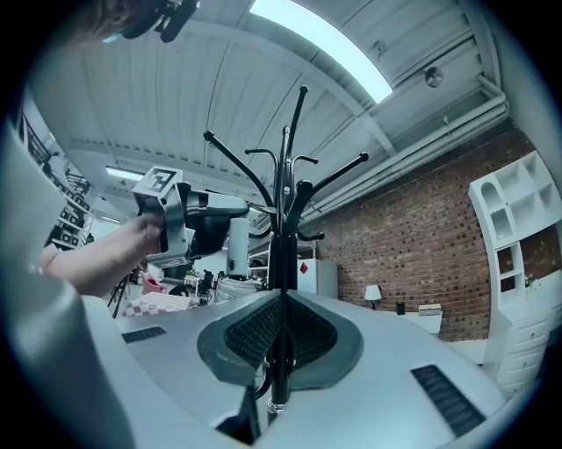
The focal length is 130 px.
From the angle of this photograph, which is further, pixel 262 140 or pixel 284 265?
pixel 262 140

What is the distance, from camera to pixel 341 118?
122.9 centimetres

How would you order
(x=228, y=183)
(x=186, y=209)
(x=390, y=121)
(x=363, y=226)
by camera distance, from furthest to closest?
(x=228, y=183)
(x=363, y=226)
(x=390, y=121)
(x=186, y=209)

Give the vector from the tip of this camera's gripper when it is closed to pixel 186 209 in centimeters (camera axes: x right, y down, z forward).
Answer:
(-14.3, -7.8, 6.9)

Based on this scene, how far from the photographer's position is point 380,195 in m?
1.77

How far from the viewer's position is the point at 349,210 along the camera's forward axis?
7.434 feet

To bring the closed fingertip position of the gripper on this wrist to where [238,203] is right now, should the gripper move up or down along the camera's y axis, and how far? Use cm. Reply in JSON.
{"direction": "up", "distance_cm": 9.4}

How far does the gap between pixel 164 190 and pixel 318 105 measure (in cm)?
166.7

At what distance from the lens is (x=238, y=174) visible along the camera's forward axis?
224.8 centimetres

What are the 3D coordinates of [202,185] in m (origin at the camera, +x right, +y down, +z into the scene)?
(-1.707, -0.829, 2.439)

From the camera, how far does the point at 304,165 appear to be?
200.9cm

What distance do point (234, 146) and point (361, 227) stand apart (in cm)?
229.9

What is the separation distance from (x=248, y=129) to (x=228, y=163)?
29.39 inches

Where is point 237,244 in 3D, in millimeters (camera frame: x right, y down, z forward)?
(-73, 29, 197)

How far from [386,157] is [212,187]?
3.17 meters

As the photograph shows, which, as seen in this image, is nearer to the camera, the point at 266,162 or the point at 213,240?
the point at 213,240

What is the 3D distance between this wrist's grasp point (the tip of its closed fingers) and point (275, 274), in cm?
12.5

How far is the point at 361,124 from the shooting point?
123.1 centimetres

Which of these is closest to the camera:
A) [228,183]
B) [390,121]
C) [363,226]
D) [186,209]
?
[186,209]

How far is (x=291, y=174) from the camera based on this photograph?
0.31m

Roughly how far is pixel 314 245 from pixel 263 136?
2.25 m

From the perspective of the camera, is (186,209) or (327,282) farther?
(327,282)

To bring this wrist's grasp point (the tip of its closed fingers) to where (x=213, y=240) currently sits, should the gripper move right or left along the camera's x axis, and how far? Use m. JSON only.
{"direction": "left", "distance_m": 0.121}

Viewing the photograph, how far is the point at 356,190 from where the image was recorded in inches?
74.64

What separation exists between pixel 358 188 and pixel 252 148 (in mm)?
1697

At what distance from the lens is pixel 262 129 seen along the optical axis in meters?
1.44

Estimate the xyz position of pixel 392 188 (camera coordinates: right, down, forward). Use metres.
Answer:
(1.591, -0.538, 1.611)
